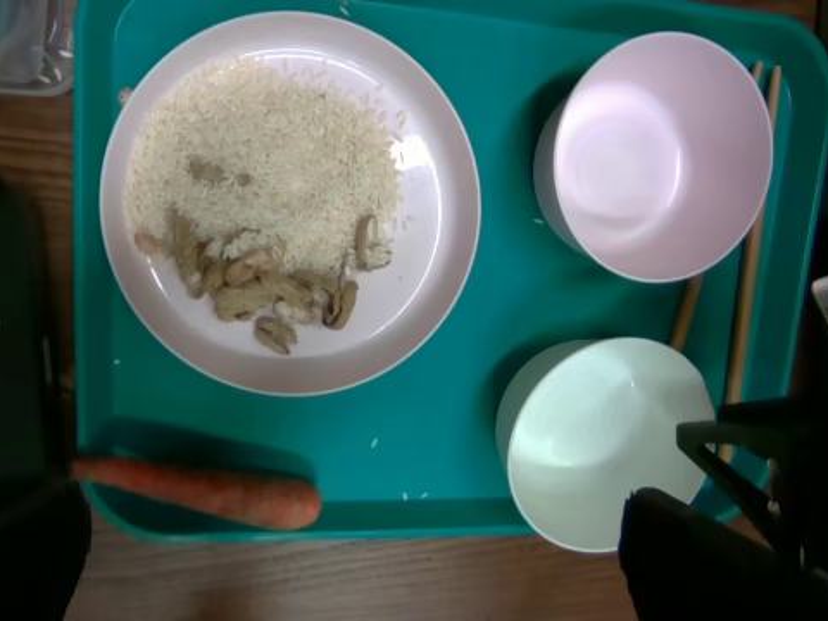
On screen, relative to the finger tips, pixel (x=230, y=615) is lower.
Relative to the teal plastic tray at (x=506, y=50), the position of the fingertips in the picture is lower.
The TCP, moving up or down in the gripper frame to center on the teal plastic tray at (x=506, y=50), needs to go 6.7 centimeters up.
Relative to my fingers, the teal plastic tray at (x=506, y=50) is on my right.
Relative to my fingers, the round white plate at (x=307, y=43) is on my left.
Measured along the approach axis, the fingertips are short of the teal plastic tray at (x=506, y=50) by 25.7 centimeters.
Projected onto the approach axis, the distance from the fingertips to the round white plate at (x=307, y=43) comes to 23.0 centimeters.
